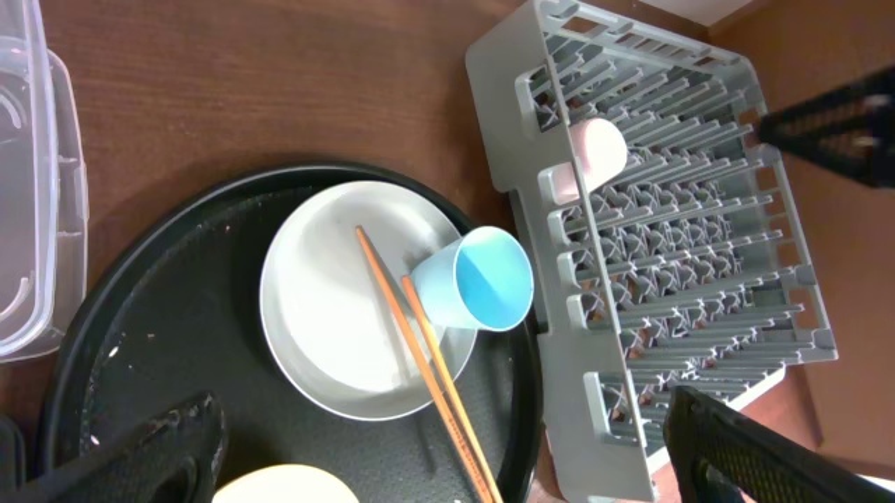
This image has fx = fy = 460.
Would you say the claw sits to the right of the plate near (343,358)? yes
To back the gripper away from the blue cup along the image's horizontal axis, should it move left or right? left
